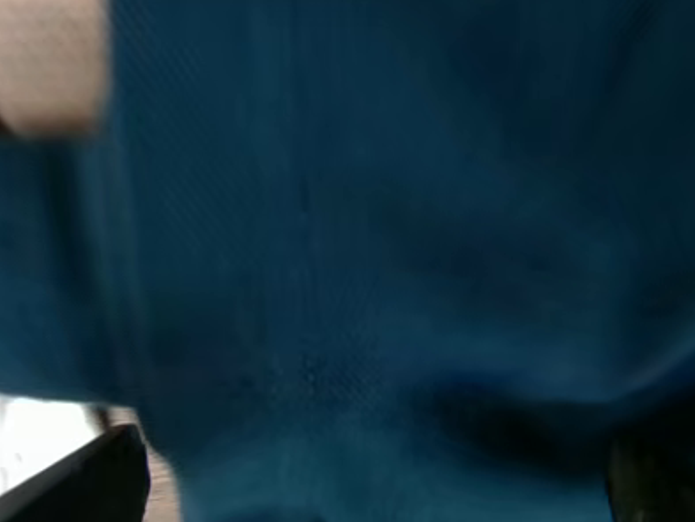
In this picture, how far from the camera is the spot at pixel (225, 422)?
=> 0.092 meters
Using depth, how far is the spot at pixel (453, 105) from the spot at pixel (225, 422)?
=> 0.060 meters
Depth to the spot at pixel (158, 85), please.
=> 0.074 meters
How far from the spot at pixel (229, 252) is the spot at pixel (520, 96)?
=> 0.050 meters
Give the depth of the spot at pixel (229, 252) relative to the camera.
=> 0.080 meters
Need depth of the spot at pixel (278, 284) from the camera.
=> 0.083 meters
